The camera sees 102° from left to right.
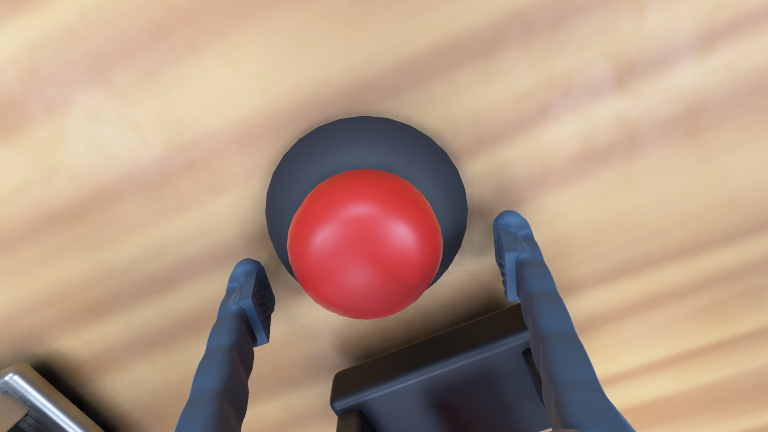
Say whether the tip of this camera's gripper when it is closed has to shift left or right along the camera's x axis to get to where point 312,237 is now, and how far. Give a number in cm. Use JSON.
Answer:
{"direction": "left", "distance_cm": 2.5}

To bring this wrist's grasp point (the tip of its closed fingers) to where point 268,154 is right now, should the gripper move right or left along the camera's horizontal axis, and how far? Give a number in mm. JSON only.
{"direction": "left", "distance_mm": 59}

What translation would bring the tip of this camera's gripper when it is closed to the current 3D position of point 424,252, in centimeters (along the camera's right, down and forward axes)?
(1.8, -1.0, -5.0)

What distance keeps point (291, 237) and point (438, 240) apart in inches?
2.39

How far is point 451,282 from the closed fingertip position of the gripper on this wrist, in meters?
0.051

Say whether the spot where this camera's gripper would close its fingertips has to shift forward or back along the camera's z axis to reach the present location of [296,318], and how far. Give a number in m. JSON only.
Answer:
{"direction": "forward", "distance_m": 0.026}

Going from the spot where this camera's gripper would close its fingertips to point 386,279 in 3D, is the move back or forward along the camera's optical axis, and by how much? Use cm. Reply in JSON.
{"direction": "back", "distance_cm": 4.9}

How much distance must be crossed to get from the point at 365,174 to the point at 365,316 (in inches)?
2.43

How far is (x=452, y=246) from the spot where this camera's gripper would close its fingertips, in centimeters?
4.1

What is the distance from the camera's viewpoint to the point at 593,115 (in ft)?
0.531

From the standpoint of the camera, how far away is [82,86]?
15.1 cm

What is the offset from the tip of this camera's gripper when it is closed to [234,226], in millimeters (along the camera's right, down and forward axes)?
(-83, -18, 3)

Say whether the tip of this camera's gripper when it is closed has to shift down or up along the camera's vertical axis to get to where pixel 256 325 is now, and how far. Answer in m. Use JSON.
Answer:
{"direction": "down", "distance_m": 0.025}

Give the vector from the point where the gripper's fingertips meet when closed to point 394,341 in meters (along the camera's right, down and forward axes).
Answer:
(0.009, 0.060, 0.035)

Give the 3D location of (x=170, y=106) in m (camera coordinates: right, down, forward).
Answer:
(-0.106, -0.054, 0.155)

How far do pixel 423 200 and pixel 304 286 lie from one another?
62 millimetres

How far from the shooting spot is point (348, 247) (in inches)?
4.74

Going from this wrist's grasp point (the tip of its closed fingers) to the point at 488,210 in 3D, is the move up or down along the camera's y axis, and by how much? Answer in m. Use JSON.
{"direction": "up", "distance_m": 0.027}

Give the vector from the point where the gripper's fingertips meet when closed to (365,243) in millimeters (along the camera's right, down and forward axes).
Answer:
(-5, -14, -55)

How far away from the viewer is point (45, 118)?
0.510 feet
